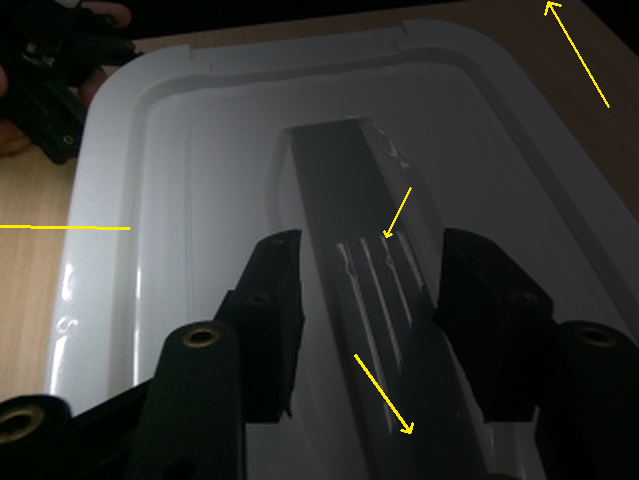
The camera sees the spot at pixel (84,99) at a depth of 30.6 centimetres.
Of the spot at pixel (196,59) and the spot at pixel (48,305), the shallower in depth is the spot at pixel (196,59).
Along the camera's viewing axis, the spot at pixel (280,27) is 42.2 centimetres out.
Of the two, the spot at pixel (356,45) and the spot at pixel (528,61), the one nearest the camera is the spot at pixel (356,45).
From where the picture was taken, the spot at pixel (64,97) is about 26.6 centimetres away.
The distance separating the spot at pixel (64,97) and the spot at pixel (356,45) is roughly 18.7 centimetres.
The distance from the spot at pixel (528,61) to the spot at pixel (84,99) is 37.2 centimetres.
